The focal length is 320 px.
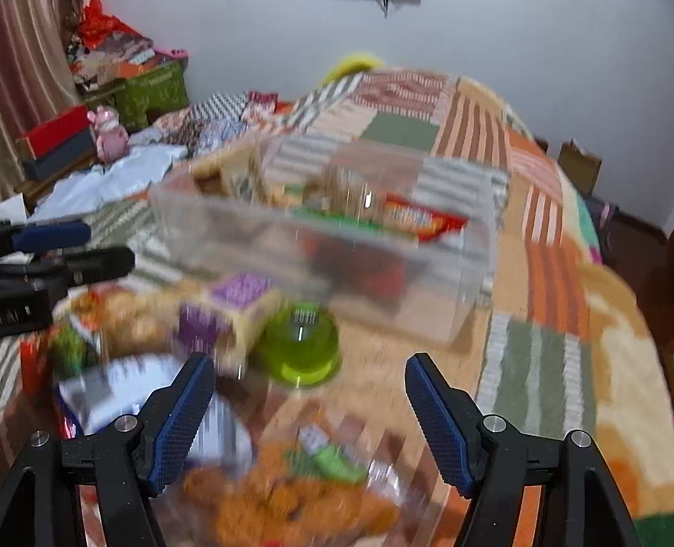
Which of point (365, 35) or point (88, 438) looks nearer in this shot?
point (88, 438)

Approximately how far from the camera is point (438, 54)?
3.944 feet

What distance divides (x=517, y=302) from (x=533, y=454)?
0.688 ft

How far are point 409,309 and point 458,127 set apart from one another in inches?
16.50

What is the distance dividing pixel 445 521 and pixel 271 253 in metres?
0.198

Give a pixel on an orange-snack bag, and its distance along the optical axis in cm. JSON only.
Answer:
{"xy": [296, 502], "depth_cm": 12.4}

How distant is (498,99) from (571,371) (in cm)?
71.9

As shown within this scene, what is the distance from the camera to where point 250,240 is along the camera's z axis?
22.1cm

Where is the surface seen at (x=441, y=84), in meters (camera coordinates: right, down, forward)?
(0.223, -0.387, 0.565)

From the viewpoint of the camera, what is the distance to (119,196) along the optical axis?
57.7 centimetres

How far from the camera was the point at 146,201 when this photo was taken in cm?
35.4

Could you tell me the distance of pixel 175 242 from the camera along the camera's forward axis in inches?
10.07

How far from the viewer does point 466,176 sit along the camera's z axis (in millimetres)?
279

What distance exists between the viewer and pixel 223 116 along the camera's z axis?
941 mm

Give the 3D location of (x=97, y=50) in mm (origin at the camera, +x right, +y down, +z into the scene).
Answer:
(-1356, -1341, 1163)

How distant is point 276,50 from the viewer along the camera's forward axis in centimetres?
134.1

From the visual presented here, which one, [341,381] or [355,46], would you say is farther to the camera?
[355,46]

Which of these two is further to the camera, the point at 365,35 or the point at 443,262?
the point at 365,35
